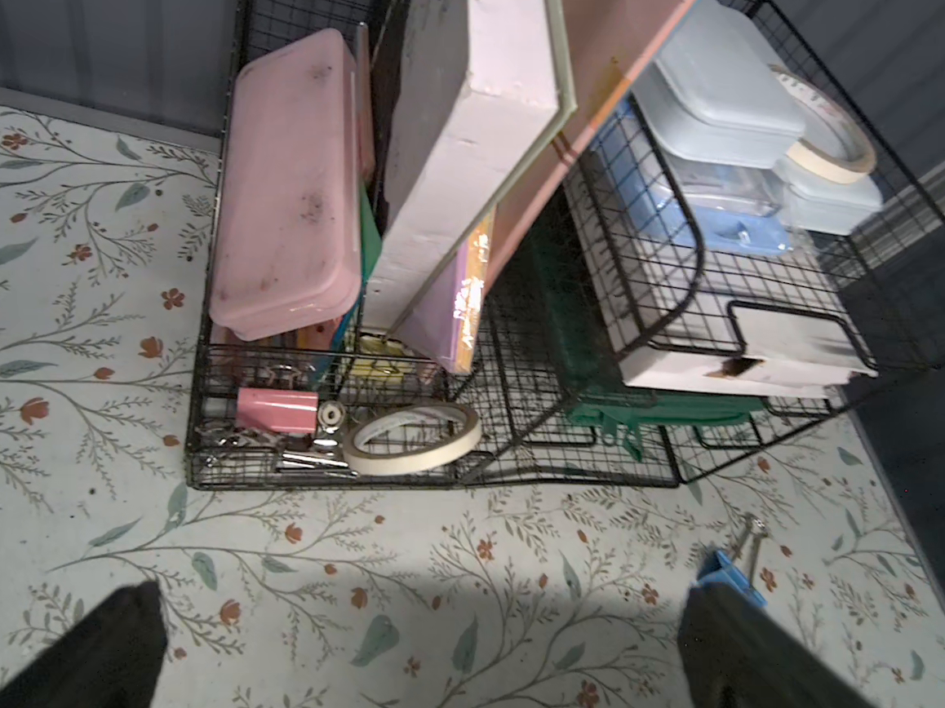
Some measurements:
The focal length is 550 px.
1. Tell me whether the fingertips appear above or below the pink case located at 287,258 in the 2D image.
The fingertips appear below the pink case located at 287,258 in the 2D image.
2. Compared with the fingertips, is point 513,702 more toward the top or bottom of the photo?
Point 513,702 is closer to the bottom edge than the fingertips.
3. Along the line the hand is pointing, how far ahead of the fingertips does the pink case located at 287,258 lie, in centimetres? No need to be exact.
22 cm ahead.
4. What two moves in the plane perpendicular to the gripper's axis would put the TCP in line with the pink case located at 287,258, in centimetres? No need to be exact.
The gripper should go 7 cm to the left and 3 cm down.
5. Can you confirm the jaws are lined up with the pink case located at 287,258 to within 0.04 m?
nope
